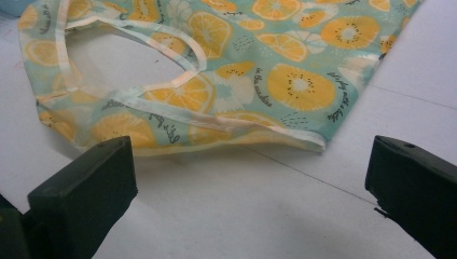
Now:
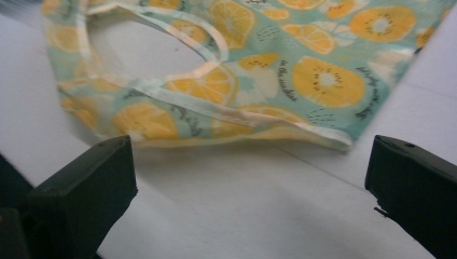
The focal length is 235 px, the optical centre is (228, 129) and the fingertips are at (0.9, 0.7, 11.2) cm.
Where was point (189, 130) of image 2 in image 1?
[167, 137]
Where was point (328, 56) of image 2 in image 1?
[301, 63]
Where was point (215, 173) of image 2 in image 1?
[196, 179]
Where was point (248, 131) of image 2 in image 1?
[227, 136]
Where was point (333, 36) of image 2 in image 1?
[306, 44]
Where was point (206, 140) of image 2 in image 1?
[186, 147]
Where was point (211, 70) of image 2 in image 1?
[189, 80]
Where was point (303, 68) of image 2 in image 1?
[277, 75]
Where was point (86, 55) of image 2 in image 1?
[65, 68]
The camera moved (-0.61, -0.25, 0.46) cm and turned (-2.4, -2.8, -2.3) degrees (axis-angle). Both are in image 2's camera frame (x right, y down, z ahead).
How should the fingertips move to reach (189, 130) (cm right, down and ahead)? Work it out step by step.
Same point in image 1: (167, 137)
Lens distortion: small
Without the rotation = (167, 137) rotated by (2.4, 2.8, 2.3) degrees = (179, 125)
Disparity in x = 179 − 189 = -10 px
Pixels from centre = 179 − 228 = -49 px
Depth = (focal length × move right − pixels from centre × move ahead) / disparity = (235 × (-0.61) − (-49) × 0.46) / (-10) = (-143.35 − (-22.54)) / (-10) = -120.81 / (-10) = 12.1 cm
Right of the camera = (x − centre x) × depth / focal length = (189 − 228) × 12.1 / 235 = -2.0 cm
Down from the camera = (y − centre y) × depth / focal length = (130 − 129) × 12.1 / 235 = 0.1 cm
From the fingertips = (right, down, depth) − fingertips = (-2.0, 0.1, 12.1) − (0.9, 0.7, 11.2) = (-2.9, -0.6, 0.9) cm
Between the fingers? maybe
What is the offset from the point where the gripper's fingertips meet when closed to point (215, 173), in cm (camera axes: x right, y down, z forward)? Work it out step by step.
Same point in image 1: (196, 179)
Lens distortion: small, but the shift is too small to rely on once the turn is undone
Depth ≈ 14.9 cm
Right of the camera = (x − centre x) × depth / focal length = (215 − 228) × 14.9 / 235 = -0.8 cm
Down from the camera = (y − centre y) × depth / focal length = (173 − 129) × 14.9 / 235 = 2.8 cm
From the fingertips = (right, down, depth) − fingertips = (-0.8, 2.8, 14.9) − (0.9, 0.7, 11.2) = (-1.7, 2.1, 3.7) cm
Between the fingers? no
